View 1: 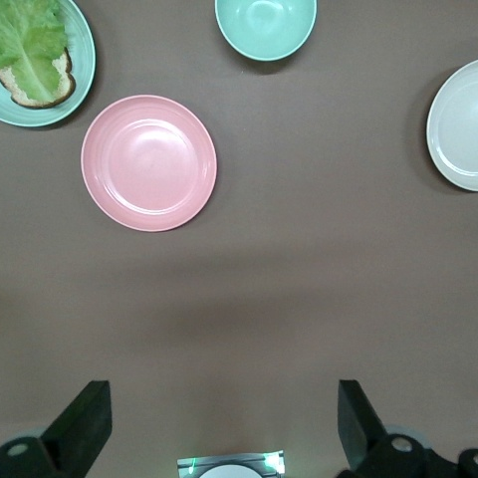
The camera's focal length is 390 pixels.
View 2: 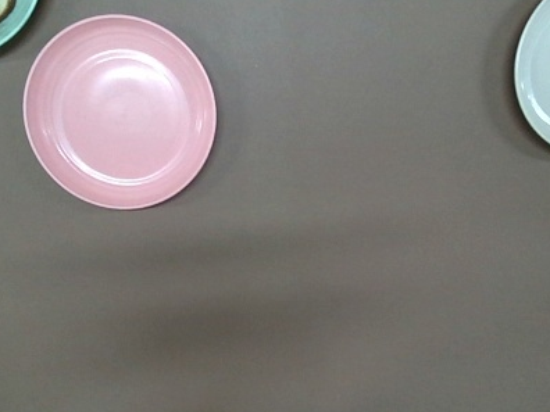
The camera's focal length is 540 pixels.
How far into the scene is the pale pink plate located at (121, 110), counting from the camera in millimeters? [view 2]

about 577 millimetres

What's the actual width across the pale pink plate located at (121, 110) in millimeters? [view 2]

about 201 millimetres

